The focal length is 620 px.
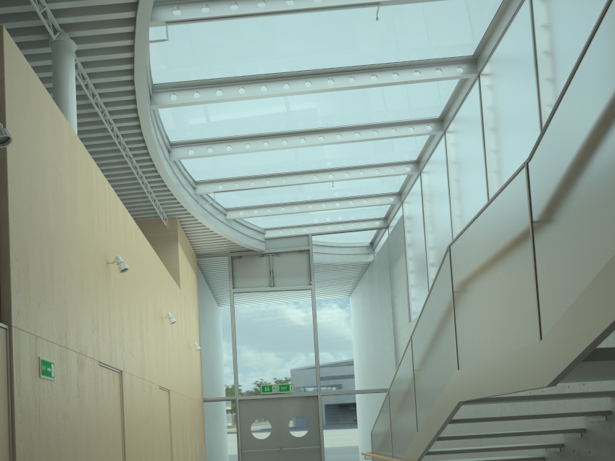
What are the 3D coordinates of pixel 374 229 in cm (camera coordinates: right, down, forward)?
(167, 1, 1577)

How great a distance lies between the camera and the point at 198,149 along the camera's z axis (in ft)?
34.8

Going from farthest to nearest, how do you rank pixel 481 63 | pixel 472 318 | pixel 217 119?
pixel 217 119
pixel 481 63
pixel 472 318

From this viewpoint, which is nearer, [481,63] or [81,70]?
[81,70]

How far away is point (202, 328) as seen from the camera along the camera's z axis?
14771mm

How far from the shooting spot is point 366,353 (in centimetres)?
1478

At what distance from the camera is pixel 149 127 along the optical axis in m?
8.74

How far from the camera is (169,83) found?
8.89m

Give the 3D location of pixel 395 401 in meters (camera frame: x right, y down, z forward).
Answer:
(1.06, 2.00, 7.13)

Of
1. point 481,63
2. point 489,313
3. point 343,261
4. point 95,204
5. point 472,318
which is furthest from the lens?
point 343,261

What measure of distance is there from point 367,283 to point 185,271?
4.64 m

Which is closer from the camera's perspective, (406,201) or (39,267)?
(39,267)

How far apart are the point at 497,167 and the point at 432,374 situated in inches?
151

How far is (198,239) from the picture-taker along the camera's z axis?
46.2ft

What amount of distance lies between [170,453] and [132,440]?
2762mm

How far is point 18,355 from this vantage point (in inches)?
160

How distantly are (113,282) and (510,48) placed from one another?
5439mm

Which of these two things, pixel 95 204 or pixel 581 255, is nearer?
pixel 581 255

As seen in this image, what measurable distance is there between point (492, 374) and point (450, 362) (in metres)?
1.03

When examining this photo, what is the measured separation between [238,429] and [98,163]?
7.18 metres

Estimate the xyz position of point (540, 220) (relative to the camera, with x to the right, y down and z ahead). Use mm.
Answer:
(1233, -46, 3387)

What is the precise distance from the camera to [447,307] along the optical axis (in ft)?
16.6

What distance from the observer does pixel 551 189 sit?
129 inches
